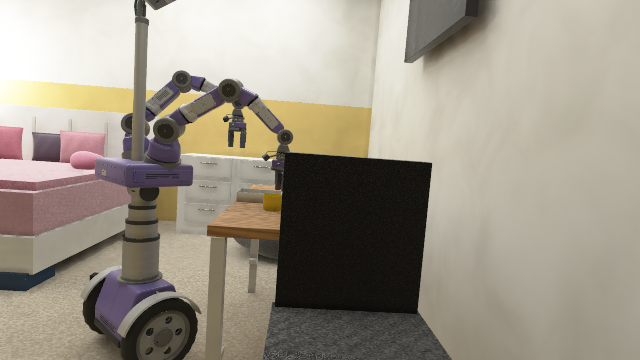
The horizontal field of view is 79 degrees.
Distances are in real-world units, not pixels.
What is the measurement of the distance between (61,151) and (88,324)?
2784 millimetres

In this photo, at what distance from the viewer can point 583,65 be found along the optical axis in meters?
1.185

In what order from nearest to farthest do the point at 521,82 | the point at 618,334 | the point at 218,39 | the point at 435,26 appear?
the point at 618,334
the point at 521,82
the point at 435,26
the point at 218,39

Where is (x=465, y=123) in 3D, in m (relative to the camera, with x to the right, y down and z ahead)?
(0.753, -0.292, 2.008)

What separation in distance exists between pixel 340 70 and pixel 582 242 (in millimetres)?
3877

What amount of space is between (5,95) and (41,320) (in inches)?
143.96

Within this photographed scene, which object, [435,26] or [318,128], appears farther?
[318,128]

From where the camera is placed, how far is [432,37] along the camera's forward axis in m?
2.228

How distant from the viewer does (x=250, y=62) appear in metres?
4.612

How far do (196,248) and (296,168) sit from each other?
279.6 cm

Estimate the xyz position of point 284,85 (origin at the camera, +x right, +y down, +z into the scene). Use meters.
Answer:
(-0.426, -1.134, 4.657)

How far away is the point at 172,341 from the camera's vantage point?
5.704 feet

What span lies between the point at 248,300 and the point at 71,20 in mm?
4028

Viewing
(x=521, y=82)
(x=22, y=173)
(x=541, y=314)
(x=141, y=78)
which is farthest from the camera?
(x=22, y=173)

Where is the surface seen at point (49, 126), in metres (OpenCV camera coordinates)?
(-3.007, -0.595, 4.314)

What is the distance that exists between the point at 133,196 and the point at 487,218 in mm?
1593

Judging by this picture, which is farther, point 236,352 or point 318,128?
point 318,128

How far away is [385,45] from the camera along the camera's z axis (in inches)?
164.83

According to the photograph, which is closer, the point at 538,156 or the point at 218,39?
the point at 538,156

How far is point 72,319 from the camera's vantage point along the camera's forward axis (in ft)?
7.033

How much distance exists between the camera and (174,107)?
15.143ft

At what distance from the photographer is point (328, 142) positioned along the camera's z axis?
4.748 m

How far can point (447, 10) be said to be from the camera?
2.016 metres
